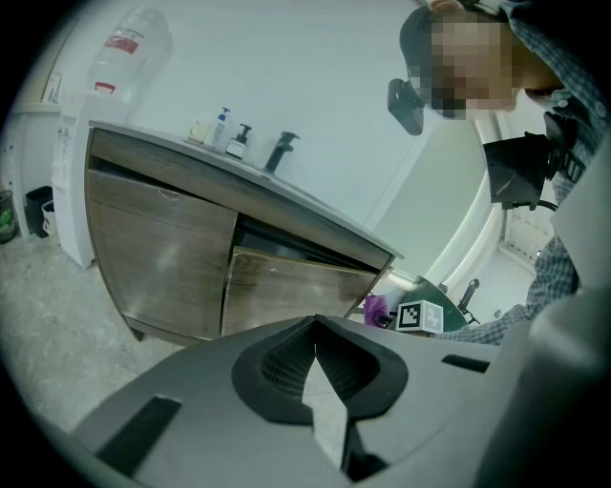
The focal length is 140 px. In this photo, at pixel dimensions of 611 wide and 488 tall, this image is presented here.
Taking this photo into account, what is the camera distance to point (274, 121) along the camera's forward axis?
50.3 centimetres

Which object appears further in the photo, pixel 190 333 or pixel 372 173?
pixel 372 173

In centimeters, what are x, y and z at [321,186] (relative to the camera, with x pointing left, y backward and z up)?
(-5.8, -69.2, 29.5)

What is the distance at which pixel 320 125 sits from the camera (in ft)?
1.80

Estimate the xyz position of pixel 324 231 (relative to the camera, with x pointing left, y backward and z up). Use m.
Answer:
(-0.028, -0.276, 0.027)

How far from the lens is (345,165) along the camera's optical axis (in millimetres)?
665

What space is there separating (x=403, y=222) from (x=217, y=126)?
1415 millimetres

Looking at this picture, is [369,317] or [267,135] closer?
[369,317]

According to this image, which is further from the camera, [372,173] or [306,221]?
[372,173]

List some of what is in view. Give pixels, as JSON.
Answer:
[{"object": "tap", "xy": [280, 151]}, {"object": "sink cabinet", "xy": [161, 256]}]

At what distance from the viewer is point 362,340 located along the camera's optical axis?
7.0cm

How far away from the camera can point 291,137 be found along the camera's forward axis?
492mm

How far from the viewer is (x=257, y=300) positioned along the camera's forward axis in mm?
282

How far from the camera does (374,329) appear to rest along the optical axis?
8.5 centimetres

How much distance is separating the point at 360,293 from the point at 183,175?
1.599ft

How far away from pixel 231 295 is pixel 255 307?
62mm

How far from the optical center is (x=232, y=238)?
250 mm

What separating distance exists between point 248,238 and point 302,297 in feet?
0.58
